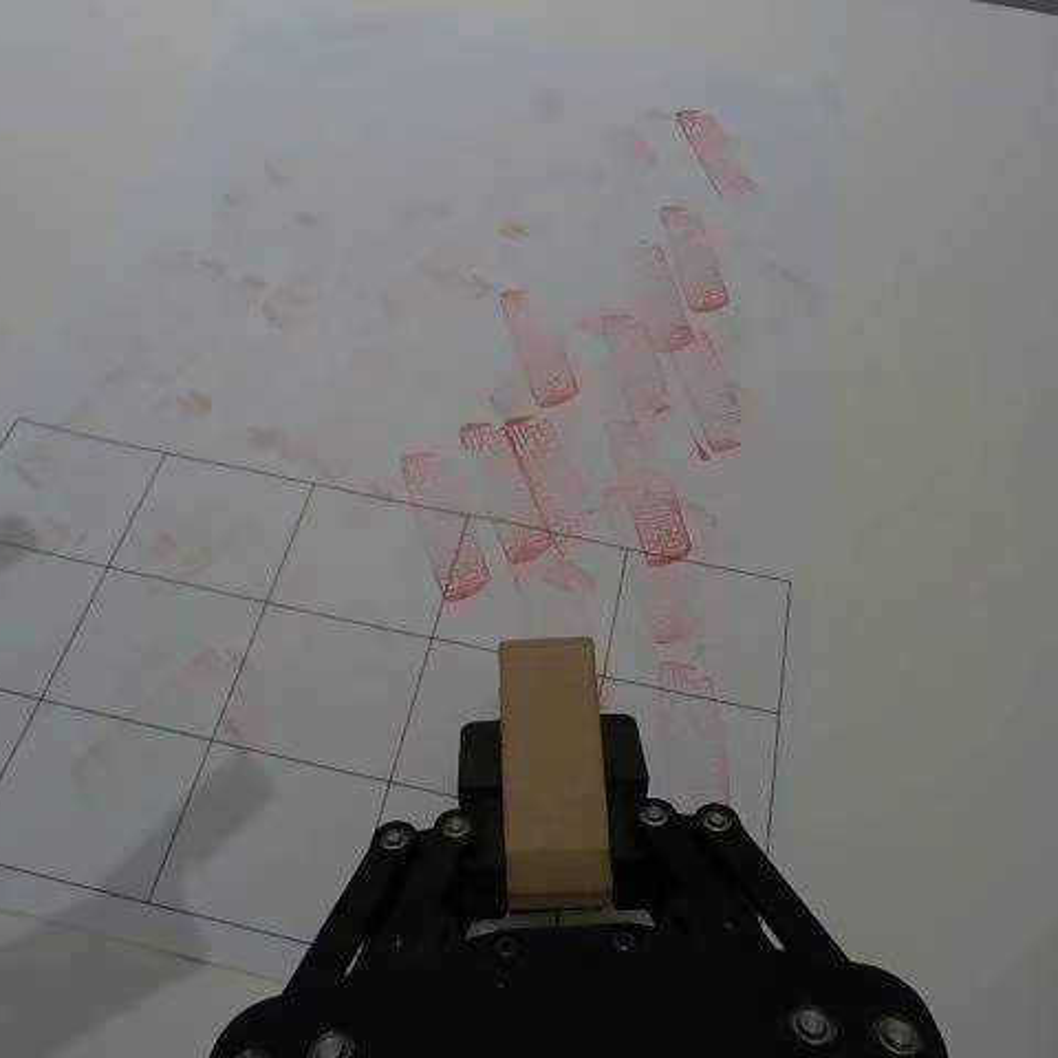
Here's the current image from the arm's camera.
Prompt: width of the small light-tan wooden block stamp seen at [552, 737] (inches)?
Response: Around 0.7 in

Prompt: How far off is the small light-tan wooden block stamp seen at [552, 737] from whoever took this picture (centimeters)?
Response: Around 15.5 cm

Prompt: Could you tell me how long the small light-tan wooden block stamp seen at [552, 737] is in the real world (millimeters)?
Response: Around 46 mm

